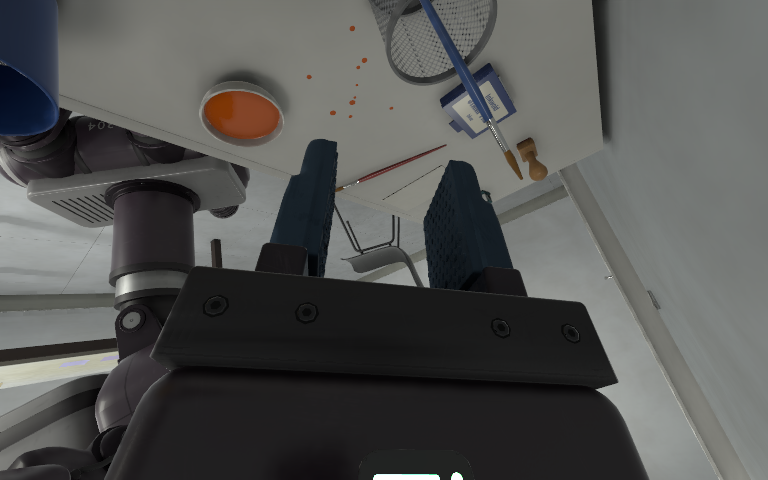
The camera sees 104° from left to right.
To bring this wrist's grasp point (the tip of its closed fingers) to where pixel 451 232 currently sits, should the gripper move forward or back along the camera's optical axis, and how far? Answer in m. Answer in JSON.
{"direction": "back", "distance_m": 0.023}

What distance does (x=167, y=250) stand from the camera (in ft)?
2.211

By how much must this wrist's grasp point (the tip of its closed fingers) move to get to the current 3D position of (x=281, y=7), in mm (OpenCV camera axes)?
(-90, -180, 132)

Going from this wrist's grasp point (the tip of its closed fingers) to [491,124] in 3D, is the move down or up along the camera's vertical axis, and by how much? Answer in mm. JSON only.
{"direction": "up", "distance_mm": 73}

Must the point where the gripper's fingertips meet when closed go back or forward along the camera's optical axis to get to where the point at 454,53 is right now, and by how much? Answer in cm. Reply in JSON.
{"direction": "forward", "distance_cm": 10.8}

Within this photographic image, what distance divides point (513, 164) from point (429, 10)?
13.9 cm

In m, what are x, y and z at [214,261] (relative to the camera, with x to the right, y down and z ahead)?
(-1.271, 0.161, 2.246)

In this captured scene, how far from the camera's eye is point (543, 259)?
10.337 feet

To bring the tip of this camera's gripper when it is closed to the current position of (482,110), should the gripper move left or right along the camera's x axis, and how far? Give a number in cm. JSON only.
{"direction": "right", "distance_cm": 8.1}

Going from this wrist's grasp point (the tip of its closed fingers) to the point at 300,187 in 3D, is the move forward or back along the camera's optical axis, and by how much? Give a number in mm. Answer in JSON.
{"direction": "back", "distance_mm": 37}

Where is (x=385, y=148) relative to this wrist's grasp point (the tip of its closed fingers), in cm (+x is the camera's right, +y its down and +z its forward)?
(0.2, -12.4, 35.3)

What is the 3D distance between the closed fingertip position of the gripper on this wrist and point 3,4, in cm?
25.4

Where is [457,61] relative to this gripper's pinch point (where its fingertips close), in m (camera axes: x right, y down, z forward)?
(0.058, -0.119, 0.110)

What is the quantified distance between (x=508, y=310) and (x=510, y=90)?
1.488ft

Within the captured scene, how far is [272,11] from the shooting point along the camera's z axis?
0.861 feet

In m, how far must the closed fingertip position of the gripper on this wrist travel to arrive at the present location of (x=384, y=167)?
0.416

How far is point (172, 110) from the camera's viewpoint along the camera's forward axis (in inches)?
12.84

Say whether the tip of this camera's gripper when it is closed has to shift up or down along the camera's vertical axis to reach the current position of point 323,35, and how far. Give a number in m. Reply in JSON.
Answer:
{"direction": "up", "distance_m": 0.177}

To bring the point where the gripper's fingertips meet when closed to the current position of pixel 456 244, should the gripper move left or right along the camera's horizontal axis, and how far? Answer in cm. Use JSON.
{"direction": "right", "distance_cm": 2.3}
